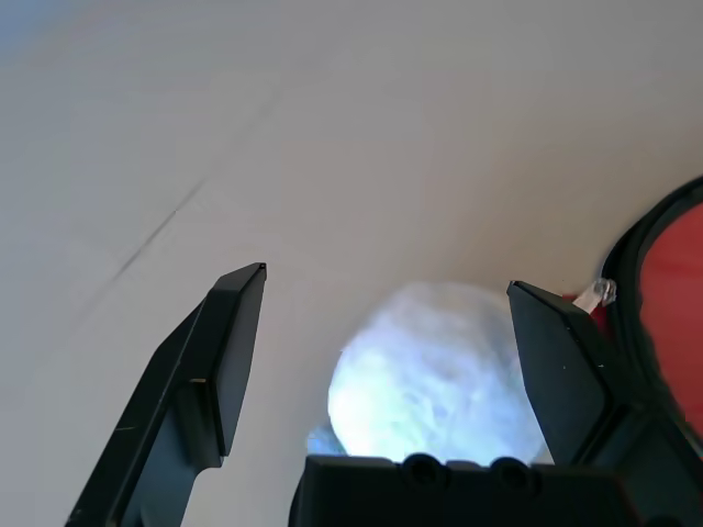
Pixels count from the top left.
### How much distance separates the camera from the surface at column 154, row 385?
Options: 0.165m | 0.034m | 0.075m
0.075m

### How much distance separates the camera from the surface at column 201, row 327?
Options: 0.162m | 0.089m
0.089m

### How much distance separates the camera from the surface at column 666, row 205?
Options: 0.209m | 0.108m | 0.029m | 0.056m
0.209m

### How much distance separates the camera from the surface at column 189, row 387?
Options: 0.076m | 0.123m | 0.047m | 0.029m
0.076m

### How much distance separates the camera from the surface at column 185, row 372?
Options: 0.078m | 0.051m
0.078m

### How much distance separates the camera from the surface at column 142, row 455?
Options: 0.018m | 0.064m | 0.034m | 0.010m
0.064m

